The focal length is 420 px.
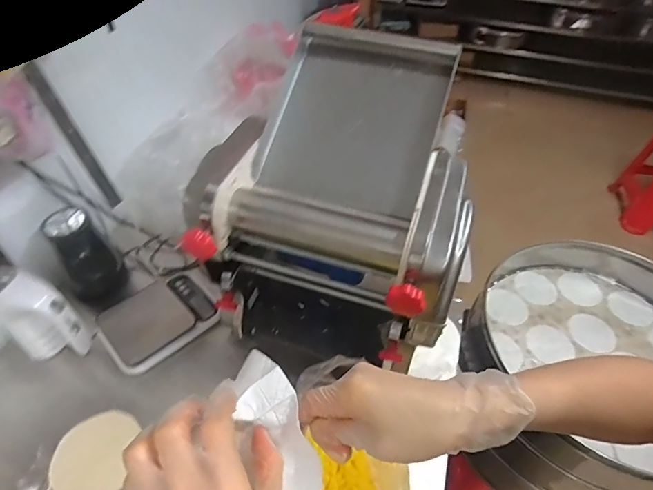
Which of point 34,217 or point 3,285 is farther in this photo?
point 34,217

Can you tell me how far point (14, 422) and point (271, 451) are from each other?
77.2cm

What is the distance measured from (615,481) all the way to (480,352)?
281 mm

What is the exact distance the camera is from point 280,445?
1.060ft

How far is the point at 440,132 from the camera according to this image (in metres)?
1.687

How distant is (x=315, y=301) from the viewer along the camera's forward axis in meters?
0.848

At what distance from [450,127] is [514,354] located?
1066 mm

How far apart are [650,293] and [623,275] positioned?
0.066 m

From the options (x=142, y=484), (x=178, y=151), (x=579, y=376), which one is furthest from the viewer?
(x=178, y=151)

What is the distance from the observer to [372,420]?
0.292 metres

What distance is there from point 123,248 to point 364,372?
72.8cm

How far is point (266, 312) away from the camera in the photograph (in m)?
0.815

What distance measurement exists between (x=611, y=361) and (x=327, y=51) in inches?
23.07

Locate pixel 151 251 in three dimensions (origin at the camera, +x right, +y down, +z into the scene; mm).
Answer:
(-370, 14, 894)

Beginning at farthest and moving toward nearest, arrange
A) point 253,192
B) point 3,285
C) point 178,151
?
point 178,151 > point 3,285 > point 253,192

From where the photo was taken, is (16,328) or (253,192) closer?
(253,192)

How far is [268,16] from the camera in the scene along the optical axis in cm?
174.1

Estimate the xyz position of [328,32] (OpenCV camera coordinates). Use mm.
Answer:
(3, -336, 670)

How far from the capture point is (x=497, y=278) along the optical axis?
3.445 ft

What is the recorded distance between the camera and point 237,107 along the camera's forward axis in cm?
118.4

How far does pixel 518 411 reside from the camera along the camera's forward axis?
295 millimetres

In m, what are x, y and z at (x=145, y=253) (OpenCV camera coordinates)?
(-0.380, 0.018, 0.891)
